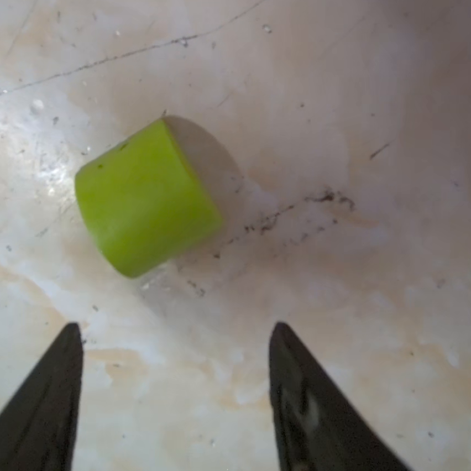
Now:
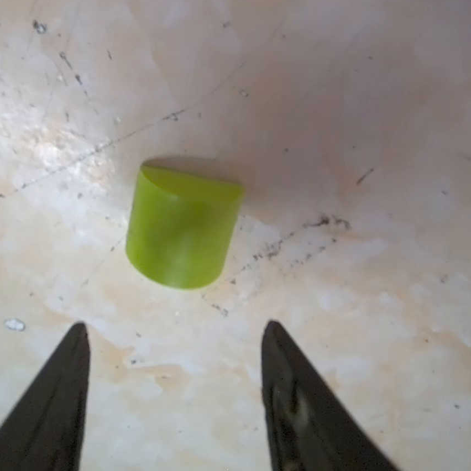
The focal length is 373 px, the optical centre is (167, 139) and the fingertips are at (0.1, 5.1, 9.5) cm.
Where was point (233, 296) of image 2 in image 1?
[214, 274]
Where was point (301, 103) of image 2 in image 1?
[326, 53]
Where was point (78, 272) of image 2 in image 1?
[36, 217]
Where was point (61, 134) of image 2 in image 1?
[46, 38]
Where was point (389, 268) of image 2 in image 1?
[387, 264]
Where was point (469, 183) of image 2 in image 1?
out of view
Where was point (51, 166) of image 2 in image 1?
[27, 75]
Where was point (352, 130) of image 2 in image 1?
[375, 95]
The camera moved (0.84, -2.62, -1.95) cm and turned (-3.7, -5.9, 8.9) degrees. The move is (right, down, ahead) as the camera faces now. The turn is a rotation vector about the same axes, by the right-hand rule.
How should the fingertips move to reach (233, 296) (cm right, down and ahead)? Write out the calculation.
Match in image 1: (214, 274)
Lens distortion: small
Without the rotation = (214, 274) rotated by (3.7, 5.9, -8.9) degrees = (271, 238)
Shift in y = 238 - 296 = -58 px
Pixels from centre = 238 - 139 = 99 px
Depth = (focal length * move down - pixels from centre * move ahead) / shift = (373 * (-2.62) - 99 * (-1.95)) / (-58) = (-977.26 - (-193.05)) / (-58) = -784.21 / (-58) = 13.5 cm
Right of the camera ~ 2.4 cm
Down from the camera ~ 5.3 cm
Offset = (right, down, depth) - fingertips = (2.4, 5.3, 13.5) - (0.1, 5.1, 9.5) = (2.3, 0.2, 4.0) cm
If I closed now, would that point be between the fingertips? no
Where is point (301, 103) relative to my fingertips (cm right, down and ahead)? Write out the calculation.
Match in image 1: (326, 53)
Lens distortion: small
Without the rotation = (326, 53) rotated by (3.7, 5.9, -8.9) degrees = (359, -6)
Shift in y = -6 - 103 = -109 px
Pixels from centre = -6 - 139 = -145 px
Depth = (focal length * move down - pixels from centre * move ahead) / shift = (373 * (-2.62) - (-145) * (-1.95)) / (-109) = (-977.26 - 282.75) / (-109) = -1260.01 / (-109) = 11.6 cm
Right of the camera = (x - centre x) * depth / focal length = (301 - 167) * 11.6 / 373 = 4.2 cm
Down from the camera = (y - centre y) * depth / focal length = (103 - 139) * 11.6 / 373 = -1.1 cm
Offset = (right, down, depth) - fingertips = (4.2, -1.1, 11.6) - (0.1, 5.1, 9.5) = (4.1, -6.2, 2.1) cm
If I closed now, would that point be between the fingertips? no
